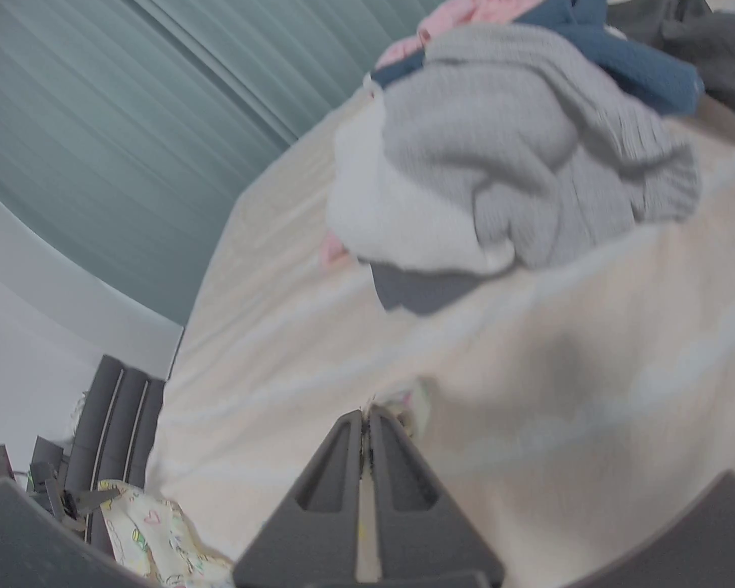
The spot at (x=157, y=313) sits 1635 millimeters from the camera.
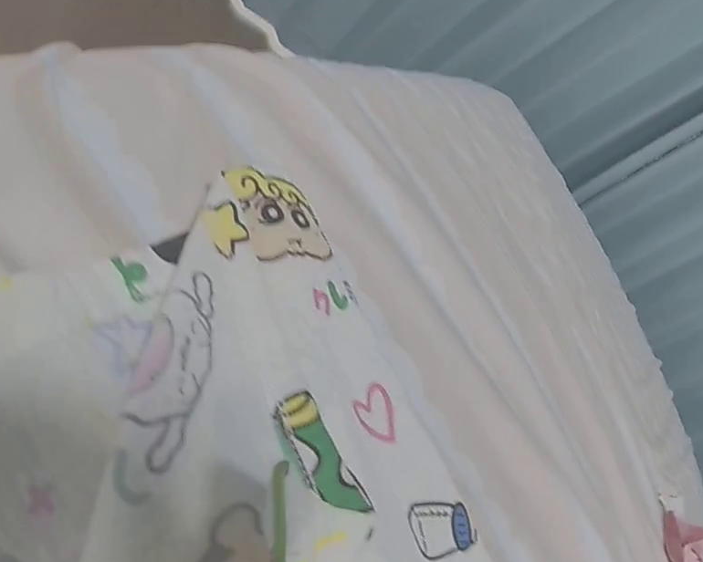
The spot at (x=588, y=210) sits 1145 millimeters from the camera.
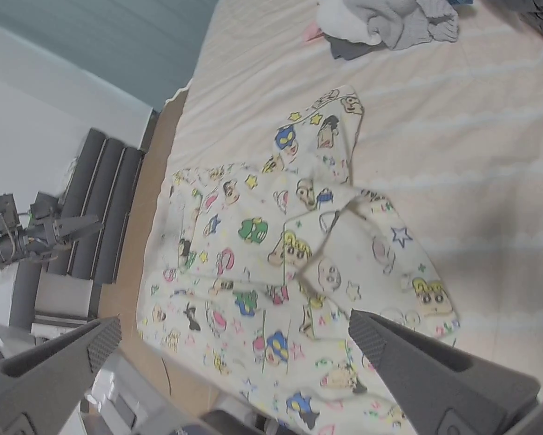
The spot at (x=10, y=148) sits 1173 millimeters from the camera.
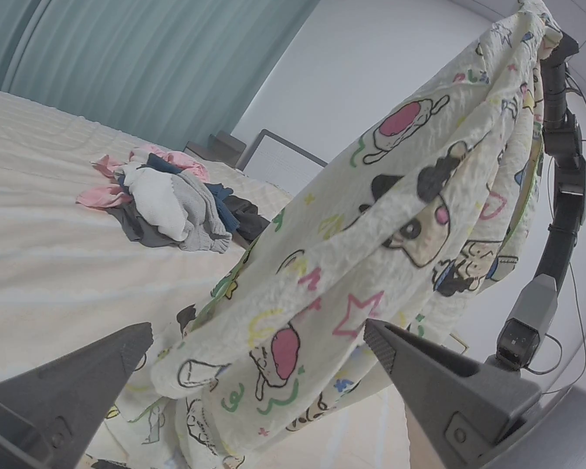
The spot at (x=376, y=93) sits 1517 millimeters from the camera.
